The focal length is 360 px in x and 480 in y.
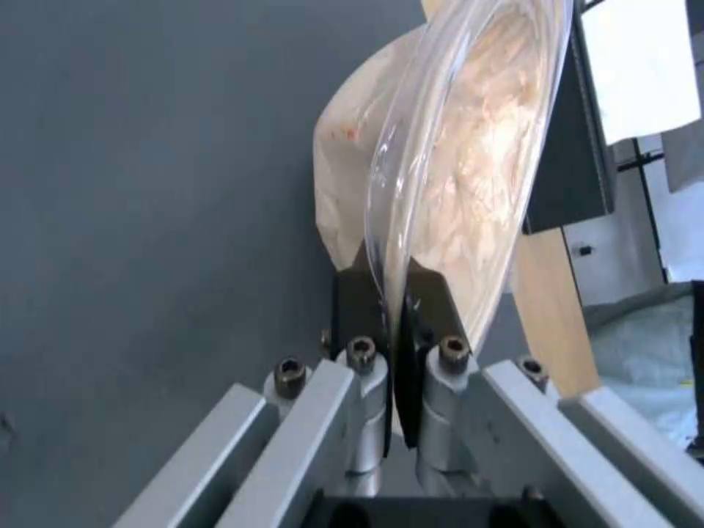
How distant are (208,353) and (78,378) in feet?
0.133

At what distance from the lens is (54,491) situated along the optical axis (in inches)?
3.98

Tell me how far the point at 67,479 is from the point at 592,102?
450 mm

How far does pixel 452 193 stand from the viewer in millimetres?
179

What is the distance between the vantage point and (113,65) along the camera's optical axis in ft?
0.403

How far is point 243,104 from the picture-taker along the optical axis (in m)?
0.160

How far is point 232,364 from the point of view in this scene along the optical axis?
0.469 feet

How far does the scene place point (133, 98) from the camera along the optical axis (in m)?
0.127

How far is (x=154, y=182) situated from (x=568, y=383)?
0.532 metres

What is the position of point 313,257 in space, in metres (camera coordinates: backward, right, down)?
(-0.179, -0.018, -0.004)

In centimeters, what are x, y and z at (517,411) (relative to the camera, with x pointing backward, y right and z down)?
(-7.4, 3.5, 2.2)

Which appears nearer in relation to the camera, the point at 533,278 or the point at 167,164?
the point at 167,164

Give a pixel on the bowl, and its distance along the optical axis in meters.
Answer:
[470, 168], 0.180 meters

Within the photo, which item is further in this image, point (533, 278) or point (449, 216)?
point (533, 278)

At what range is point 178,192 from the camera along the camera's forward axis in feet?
0.442

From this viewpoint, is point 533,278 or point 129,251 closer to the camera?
point 129,251

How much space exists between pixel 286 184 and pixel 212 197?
0.039 m

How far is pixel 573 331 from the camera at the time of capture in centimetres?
54.1
